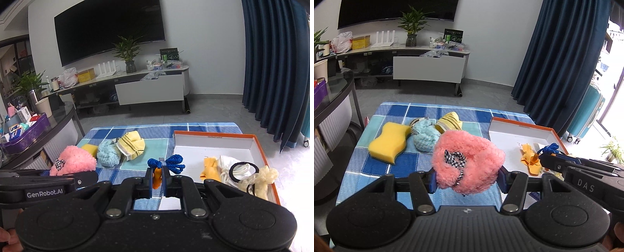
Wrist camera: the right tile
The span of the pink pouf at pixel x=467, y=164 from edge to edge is 5.8 centimetres.
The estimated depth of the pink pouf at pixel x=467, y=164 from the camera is 11.8 centimetres.
